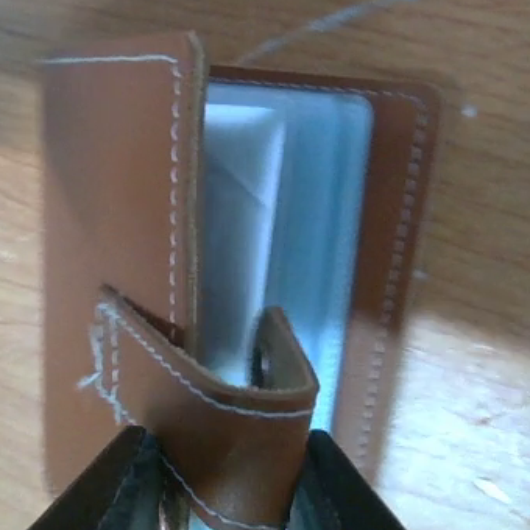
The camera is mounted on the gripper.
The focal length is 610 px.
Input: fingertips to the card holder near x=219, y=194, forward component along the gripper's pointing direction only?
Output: 4.1 cm
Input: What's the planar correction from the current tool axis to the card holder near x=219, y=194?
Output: left by 0.2 cm, up by 2.7 cm
